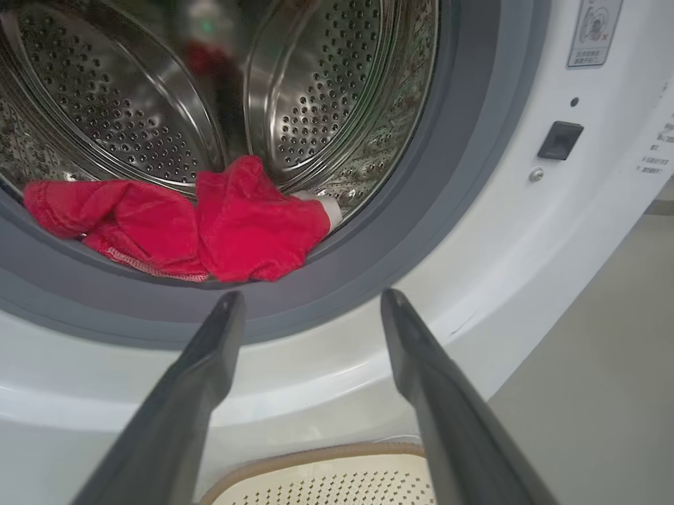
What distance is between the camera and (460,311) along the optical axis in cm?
27.9

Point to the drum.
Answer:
[129, 118]

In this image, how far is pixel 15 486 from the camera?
10.17 inches

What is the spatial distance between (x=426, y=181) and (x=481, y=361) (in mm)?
195

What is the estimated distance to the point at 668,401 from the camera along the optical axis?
677 mm

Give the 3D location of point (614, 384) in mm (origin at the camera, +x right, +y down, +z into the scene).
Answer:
(530, 252, 688)

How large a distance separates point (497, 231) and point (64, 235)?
297 millimetres

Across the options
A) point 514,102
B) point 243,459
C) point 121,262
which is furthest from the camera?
point 243,459

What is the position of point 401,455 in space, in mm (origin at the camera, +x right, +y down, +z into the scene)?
(67, 216, 373)

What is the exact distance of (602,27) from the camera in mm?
172

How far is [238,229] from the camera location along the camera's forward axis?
26.6 cm

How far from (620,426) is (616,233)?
1.818 ft

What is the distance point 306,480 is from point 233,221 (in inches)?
11.31

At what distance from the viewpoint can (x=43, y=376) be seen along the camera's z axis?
0.211m

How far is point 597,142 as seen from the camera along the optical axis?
213 mm

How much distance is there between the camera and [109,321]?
0.672 ft

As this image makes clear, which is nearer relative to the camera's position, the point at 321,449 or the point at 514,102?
the point at 514,102

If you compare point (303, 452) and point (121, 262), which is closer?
point (121, 262)
